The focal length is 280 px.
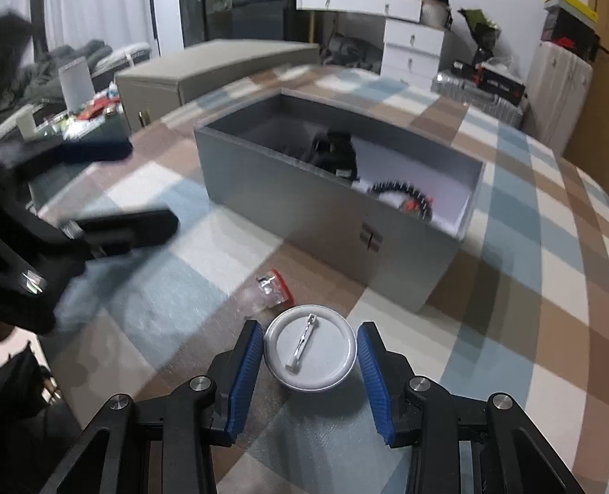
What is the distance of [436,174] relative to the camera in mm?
192

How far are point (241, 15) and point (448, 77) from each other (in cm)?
156.5

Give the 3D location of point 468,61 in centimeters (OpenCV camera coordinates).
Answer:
(107.0, -123.9, 135.1)

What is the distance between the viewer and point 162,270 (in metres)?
0.17

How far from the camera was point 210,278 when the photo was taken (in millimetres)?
172

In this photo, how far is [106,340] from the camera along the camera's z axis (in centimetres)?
13.8

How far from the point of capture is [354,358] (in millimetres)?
116

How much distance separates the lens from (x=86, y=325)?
0.14 meters

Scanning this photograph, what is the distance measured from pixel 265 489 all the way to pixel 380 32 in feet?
7.59

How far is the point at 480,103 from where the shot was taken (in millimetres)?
1019

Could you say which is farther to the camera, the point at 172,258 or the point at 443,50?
the point at 443,50

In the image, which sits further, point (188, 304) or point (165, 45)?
point (165, 45)

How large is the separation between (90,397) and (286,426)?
0.379ft

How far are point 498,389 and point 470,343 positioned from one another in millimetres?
35

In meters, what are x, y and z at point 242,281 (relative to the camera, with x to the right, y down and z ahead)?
(-0.038, 0.021, 0.172)

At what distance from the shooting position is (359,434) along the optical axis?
11.3cm

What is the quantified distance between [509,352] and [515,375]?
1.6cm

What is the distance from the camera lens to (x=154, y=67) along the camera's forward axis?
47.5 cm

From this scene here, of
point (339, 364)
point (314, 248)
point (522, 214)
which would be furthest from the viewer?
point (522, 214)

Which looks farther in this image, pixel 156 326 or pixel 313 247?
pixel 313 247

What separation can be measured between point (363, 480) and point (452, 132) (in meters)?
0.41

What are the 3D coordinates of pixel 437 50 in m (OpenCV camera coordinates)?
(0.716, -1.083, 1.156)

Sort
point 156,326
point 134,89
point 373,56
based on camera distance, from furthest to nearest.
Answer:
point 373,56 > point 134,89 > point 156,326
